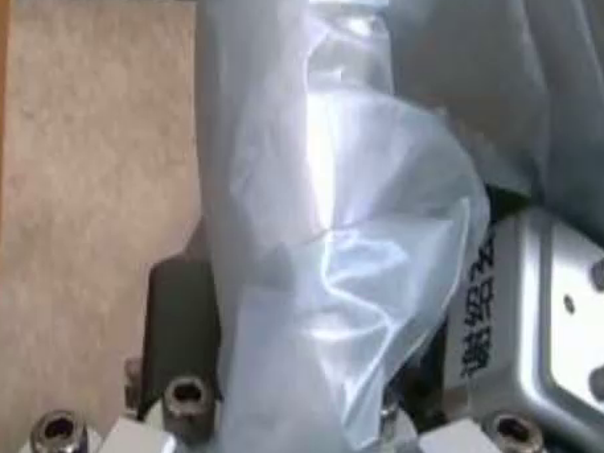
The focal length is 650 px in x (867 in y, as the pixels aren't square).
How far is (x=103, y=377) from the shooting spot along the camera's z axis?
1.550ft

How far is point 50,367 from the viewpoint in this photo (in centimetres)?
45.8

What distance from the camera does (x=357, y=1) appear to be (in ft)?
0.396

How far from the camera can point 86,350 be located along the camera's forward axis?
47.9cm

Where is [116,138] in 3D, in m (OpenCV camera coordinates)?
(-0.182, -0.065, 0.612)

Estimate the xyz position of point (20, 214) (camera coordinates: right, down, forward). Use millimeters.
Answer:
(-239, -8, 517)

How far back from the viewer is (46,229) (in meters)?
0.521

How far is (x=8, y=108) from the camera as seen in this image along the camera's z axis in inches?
22.66

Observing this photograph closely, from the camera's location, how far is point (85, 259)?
0.521m

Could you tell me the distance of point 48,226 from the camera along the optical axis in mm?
523

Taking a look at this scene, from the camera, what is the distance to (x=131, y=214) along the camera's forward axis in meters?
0.568

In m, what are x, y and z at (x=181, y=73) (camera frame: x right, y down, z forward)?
(-0.136, -0.129, 0.711)
